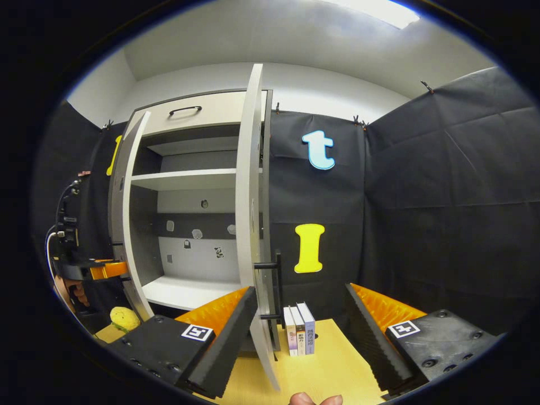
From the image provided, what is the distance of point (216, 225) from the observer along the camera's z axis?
228 mm

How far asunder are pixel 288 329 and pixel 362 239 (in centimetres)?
23.7

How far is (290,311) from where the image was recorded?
18.3 centimetres

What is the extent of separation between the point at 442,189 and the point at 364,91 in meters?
0.793

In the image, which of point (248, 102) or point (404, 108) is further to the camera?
point (404, 108)

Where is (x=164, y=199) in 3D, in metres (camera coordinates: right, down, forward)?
(-0.148, -0.005, 0.221)

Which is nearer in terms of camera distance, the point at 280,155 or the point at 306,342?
the point at 306,342

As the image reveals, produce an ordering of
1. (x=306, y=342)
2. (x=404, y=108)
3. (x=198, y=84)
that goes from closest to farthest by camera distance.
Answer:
(x=306, y=342) < (x=404, y=108) < (x=198, y=84)

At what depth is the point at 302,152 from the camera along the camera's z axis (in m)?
0.301

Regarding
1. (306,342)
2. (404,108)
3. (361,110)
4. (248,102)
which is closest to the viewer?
(248,102)

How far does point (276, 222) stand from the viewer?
0.291 metres

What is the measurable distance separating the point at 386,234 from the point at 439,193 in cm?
12.2

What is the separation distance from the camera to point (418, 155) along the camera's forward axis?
182 mm

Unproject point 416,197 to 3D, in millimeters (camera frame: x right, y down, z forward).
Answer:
(199, -9, 188)

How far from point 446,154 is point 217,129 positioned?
26.3 cm

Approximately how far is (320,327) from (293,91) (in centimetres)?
72.8

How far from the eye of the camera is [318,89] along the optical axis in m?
0.555

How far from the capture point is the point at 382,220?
0.258 metres

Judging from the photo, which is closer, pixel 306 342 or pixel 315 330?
pixel 306 342

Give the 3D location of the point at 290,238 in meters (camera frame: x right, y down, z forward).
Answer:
(0.033, 0.069, 0.294)

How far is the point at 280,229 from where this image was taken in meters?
0.292

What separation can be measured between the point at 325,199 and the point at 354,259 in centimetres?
14.3

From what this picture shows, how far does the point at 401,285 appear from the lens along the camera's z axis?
0.192 metres
